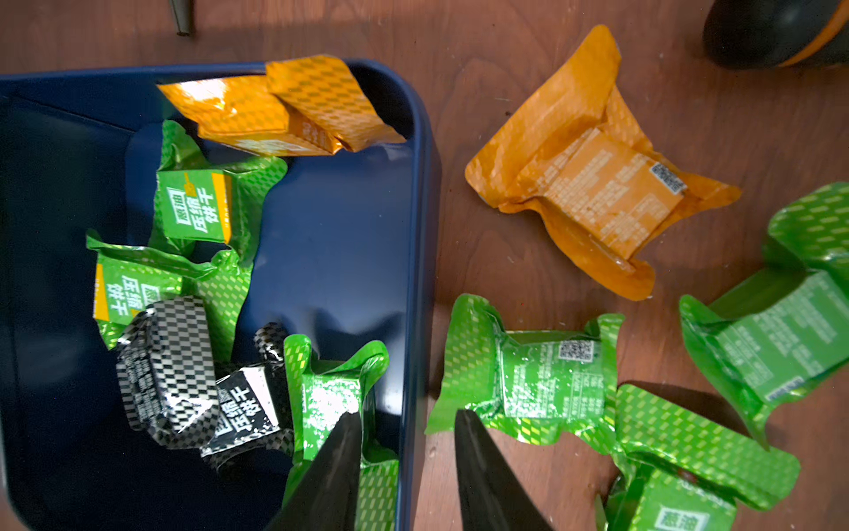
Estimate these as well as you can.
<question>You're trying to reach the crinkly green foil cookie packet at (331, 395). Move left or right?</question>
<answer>Left.</answer>
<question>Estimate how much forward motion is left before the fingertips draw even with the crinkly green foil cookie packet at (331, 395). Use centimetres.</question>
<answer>Approximately 3.3 centimetres.</answer>
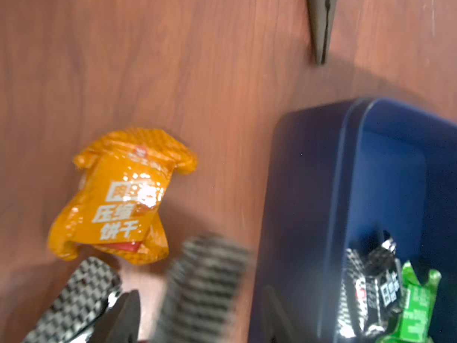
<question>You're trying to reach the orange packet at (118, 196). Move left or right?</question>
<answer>Left.</answer>
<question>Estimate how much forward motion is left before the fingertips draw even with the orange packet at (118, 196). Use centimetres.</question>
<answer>Approximately 2.5 centimetres.</answer>
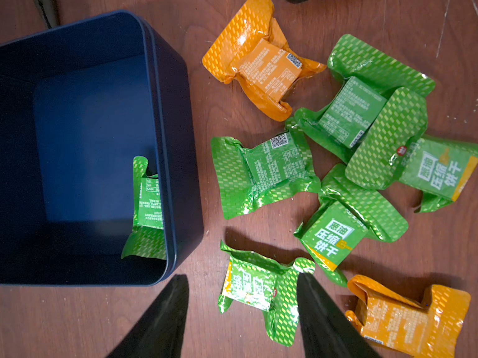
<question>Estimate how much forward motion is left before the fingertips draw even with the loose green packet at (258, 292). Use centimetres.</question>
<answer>Approximately 4.9 centimetres.</answer>
